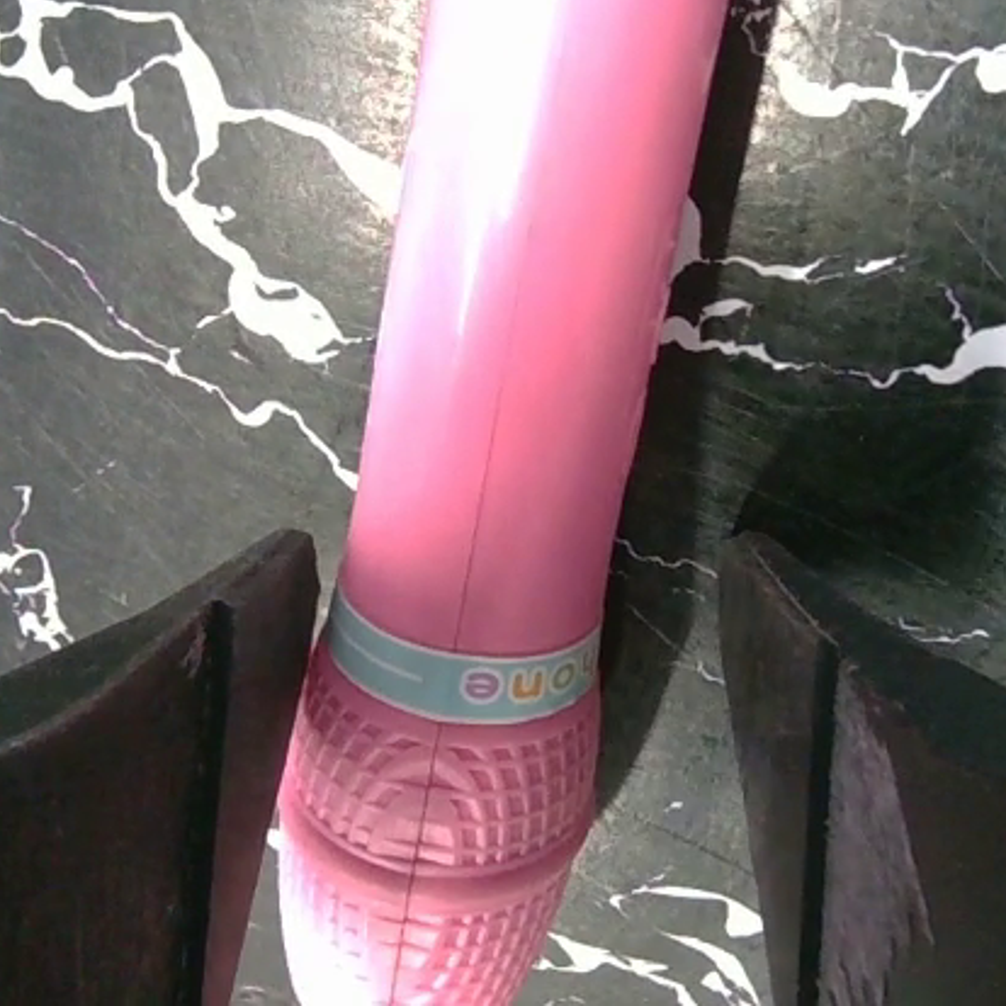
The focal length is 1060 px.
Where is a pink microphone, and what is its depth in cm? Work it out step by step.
Location: (441, 756)
Edges: (372, 394), (635, 439)
Size in pixels = sqrt((635 - 372)^2 + (439 - 394)^2) = 267 px
True size: about 3.3 cm
Depth = focal length * true size / size in pixels = 1060 * 3.3 / 267 = 13.1 cm
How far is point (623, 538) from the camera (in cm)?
15.7
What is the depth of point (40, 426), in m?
0.188
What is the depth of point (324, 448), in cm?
16.9
